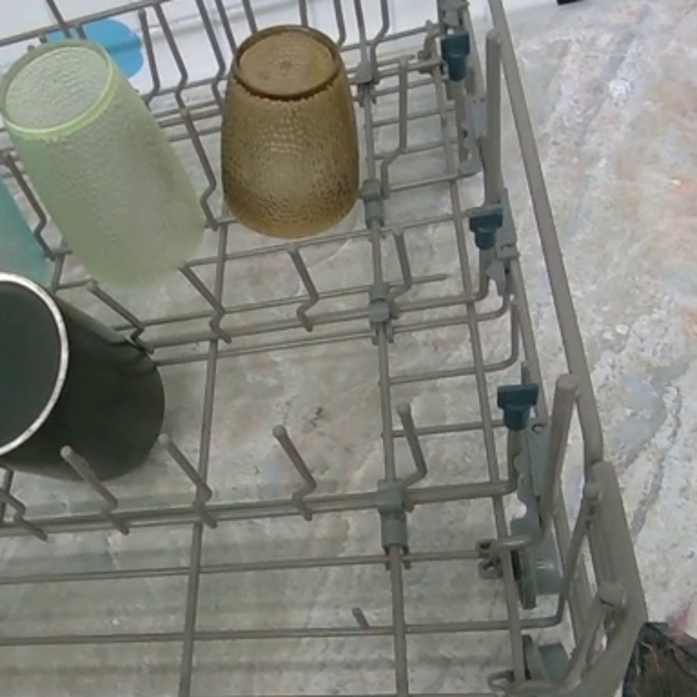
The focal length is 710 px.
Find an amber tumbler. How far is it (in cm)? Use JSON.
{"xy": [287, 115], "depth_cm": 30.9}
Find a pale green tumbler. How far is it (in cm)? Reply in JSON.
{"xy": [106, 173], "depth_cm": 33.5}
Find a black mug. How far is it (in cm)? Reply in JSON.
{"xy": [13, 376], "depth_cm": 28.7}
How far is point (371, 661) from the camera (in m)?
0.307
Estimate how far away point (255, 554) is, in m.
0.347
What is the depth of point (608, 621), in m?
0.155
